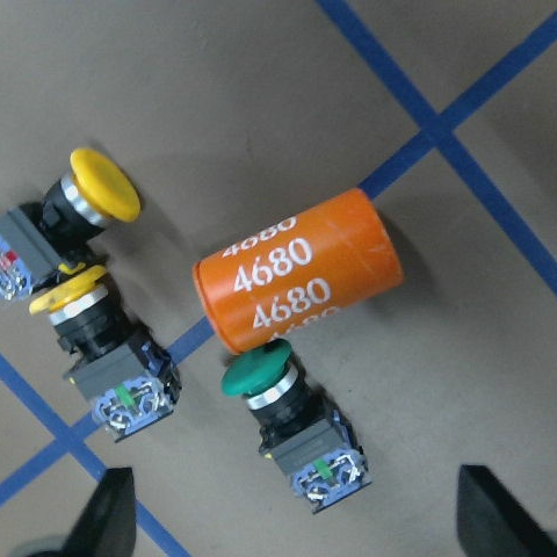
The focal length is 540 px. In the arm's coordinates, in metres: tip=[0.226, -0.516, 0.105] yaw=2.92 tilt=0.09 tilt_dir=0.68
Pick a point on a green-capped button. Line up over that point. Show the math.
Green-capped button: at (258, 368)
Spot straight below the gripper: (295, 372)
Gap right in the image ~ -0.016 m
Gap up in the image ~ 0.005 m
Image right, in the arm's axes = (cos(yaw), sin(yaw)) = (cos(2.92), sin(2.92)) = (-0.976, 0.220)
Image up, in the arm's axes = (-sin(yaw), cos(yaw)) = (-0.220, -0.976)
Move = gap right * image right + gap up * image up = -0.016 * (-0.976, 0.220) + 0.005 * (-0.220, -0.976) = (0.015, -0.008) m
New position = tip + move = (0.226, -0.516) + (0.015, -0.008) = (0.241, -0.524) m
Length of the move = sqrt(0.015**2 + (-0.008)**2) = 0.017 m
Already lined up (within 0.02 m)? 0.017 < 0.02, so yes
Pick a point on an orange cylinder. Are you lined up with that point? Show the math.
Orange cylinder: at (327, 258)
Spot straight below the gripper: (295, 372)
Gap right in the image ~ 0.012 m
Gap up in the image ~ 0.056 m
Image right, in the arm's axes = (cos(yaw), sin(yaw)) = (cos(2.92), sin(2.92)) = (-0.976, 0.220)
Image up, in the arm's axes = (-sin(yaw), cos(yaw)) = (-0.220, -0.976)
Move = gap right * image right + gap up * image up = 0.012 * (-0.976, 0.220) + 0.056 * (-0.220, -0.976) = (-0.024, -0.052) m
New position = tip + move = (0.226, -0.516) + (-0.024, -0.052) = (0.202, -0.568) m
Length of the move = sqrt((-0.024)**2 + (-0.052)**2) = 0.057 m
Lined up (within 0.02 m)? 0.057 >= 0.02, so no
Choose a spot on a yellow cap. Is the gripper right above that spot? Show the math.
Yellow cap: at (103, 185)
Spot straight below the gripper: (295, 372)
Gap right in the image ~ -0.082 m
Gap up in the image ~ 0.085 m
Image right, in the arm's axes = (cos(yaw), sin(yaw)) = (cos(2.92), sin(2.92)) = (-0.976, 0.220)
Image up, in the arm's axes = (-sin(yaw), cos(yaw)) = (-0.220, -0.976)
Move = gap right * image right + gap up * image up = -0.082 * (-0.976, 0.220) + 0.085 * (-0.220, -0.976) = (0.061, -0.101) m
New position = tip + move = (0.226, -0.516) + (0.061, -0.101) = (0.287, -0.617) m
Length of the move = sqrt(0.061**2 + (-0.101)**2) = 0.118 m
Lined up (within 0.02 m)? 0.118 >= 0.02, so no
